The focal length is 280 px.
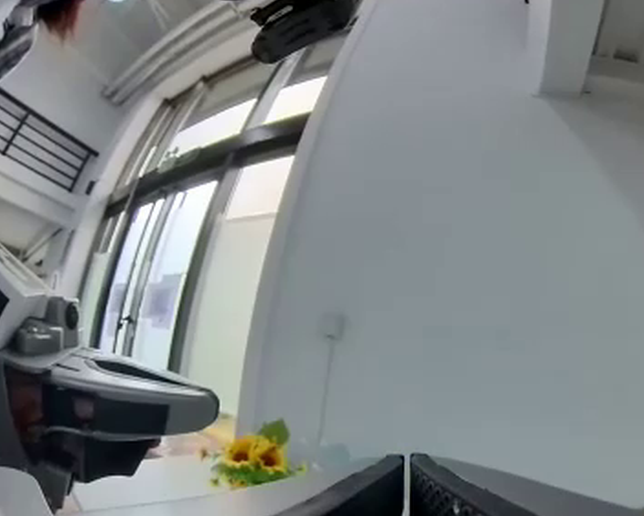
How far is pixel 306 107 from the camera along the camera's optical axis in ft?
7.481

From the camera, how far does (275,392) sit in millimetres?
980

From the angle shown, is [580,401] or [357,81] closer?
[580,401]

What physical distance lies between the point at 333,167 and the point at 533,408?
123.1 cm

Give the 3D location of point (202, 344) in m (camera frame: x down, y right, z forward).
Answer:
(0.530, -0.803, 1.764)

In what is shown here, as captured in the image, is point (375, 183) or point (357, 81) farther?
point (357, 81)

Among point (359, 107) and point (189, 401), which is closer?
point (189, 401)

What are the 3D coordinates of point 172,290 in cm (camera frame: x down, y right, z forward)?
(20.5, -115.5, 212.5)

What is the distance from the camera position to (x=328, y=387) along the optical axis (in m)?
0.887

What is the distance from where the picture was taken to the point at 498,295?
72.7 centimetres

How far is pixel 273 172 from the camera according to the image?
2070 mm

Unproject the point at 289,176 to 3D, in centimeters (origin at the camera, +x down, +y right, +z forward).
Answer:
(-38.9, -15.9, 137.8)

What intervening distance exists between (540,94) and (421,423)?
1463 mm

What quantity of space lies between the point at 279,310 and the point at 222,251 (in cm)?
105.8

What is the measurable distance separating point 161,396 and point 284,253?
106.7 centimetres

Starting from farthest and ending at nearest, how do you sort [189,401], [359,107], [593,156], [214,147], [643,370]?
[214,147] → [359,107] → [593,156] → [643,370] → [189,401]

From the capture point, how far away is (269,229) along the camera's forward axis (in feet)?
5.933

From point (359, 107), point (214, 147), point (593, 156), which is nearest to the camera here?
point (593, 156)

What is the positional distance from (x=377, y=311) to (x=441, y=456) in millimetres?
514

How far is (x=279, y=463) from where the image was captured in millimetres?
483

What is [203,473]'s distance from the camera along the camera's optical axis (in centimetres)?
56.7

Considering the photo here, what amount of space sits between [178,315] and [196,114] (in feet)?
9.432

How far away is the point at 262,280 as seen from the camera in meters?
1.190
